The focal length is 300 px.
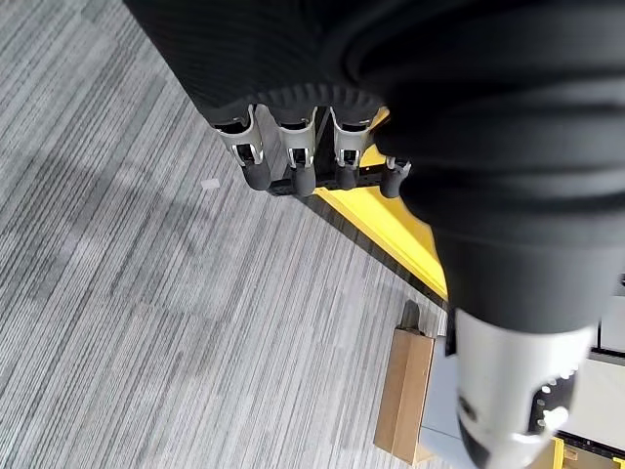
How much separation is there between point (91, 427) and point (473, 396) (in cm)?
58.4

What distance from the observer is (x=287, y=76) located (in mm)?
72

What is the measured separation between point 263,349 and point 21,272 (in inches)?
16.78

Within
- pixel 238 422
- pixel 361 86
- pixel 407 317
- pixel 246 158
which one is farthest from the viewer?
pixel 407 317

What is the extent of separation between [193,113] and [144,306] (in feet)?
1.14

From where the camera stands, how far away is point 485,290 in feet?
0.21

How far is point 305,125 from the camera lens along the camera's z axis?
0.430 feet

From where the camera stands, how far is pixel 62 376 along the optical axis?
43.2 cm

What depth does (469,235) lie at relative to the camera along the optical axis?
0.06 metres

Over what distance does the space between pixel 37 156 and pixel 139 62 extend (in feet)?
0.72

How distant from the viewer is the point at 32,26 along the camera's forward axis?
0.42 m

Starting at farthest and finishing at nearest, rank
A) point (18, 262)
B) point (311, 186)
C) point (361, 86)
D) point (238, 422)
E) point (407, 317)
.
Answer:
point (407, 317)
point (238, 422)
point (18, 262)
point (311, 186)
point (361, 86)

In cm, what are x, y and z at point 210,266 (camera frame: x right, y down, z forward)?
(-20.5, 2.7, 57.6)

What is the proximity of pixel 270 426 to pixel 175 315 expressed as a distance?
36.7 centimetres

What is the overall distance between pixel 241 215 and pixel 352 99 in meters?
0.56

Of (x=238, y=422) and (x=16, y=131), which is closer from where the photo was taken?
(x=16, y=131)

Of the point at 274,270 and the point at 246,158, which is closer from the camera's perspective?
the point at 246,158

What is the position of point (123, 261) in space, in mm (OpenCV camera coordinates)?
(-307, 15, 481)

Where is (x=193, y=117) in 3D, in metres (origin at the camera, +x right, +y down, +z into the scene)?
(-0.226, -0.242, 0.553)

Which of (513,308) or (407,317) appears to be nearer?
(513,308)

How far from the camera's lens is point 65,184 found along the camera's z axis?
0.44m

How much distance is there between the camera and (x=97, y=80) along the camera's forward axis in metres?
0.46

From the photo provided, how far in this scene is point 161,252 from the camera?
0.52 metres
